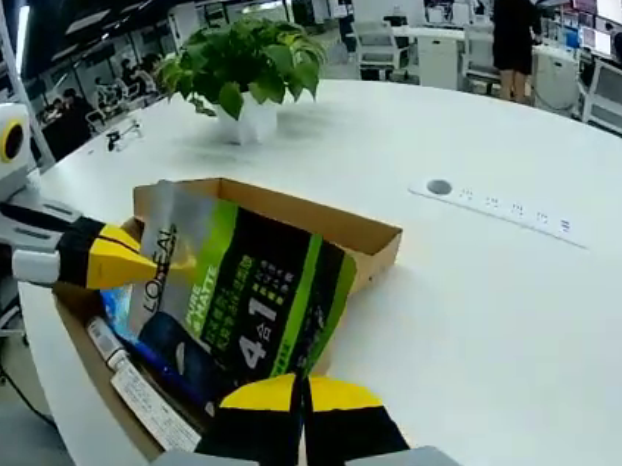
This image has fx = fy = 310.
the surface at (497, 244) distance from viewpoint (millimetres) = 344
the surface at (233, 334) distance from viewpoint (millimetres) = 143
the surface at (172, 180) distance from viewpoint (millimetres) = 633
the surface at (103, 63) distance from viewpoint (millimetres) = 4607
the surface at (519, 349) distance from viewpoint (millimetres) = 236
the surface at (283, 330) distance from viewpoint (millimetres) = 131
